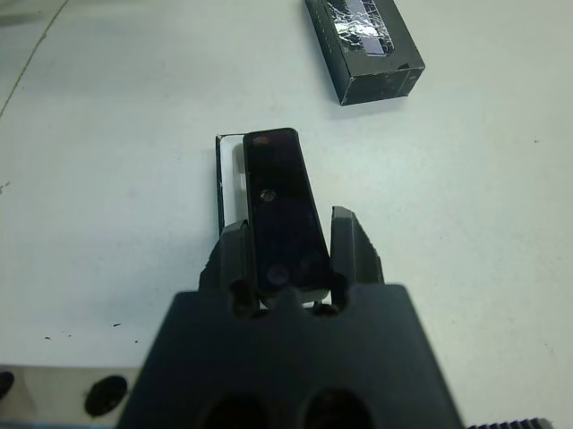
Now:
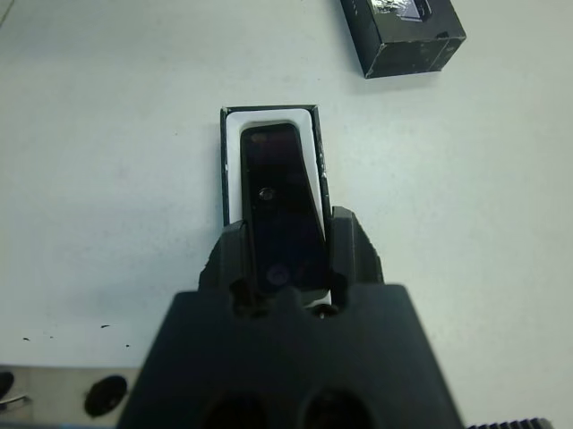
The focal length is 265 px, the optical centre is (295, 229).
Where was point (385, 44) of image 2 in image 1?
[354, 77]
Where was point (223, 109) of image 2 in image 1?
[217, 136]
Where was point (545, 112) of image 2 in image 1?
[506, 126]
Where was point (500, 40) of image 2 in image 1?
[462, 65]
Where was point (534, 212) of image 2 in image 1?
[498, 215]
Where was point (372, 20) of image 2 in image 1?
[343, 57]
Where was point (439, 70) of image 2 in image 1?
[406, 95]
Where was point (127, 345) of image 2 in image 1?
[136, 341]
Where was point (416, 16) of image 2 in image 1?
[381, 52]
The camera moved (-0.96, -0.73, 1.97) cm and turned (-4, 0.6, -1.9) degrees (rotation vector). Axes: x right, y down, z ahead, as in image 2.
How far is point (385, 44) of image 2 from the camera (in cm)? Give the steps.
Same point in image 1: (354, 77)
Lens distortion: small
Without the rotation = (354, 77) rotated by (4, -0.6, 1.9) degrees = (359, 54)
Shift in x = 359 - 385 = -26 px
Pixels from centre = 359 - 295 = 64 px
Depth = (focal length * move right - pixels from centre * move ahead) / shift = (265 * (-0.96) - 64 * 1.97) / (-26) = (-254.4 - 126.08) / (-26) = -380.48 / (-26) = 14.6 cm
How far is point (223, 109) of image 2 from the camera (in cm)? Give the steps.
Same point in image 1: (217, 136)
Lens distortion: small
Without the rotation = (217, 136) rotated by (4, -0.6, 1.9) degrees = (215, 112)
Shift in x = 215 - 223 = -8 px, too small to triangulate
Depth: about 12.9 cm
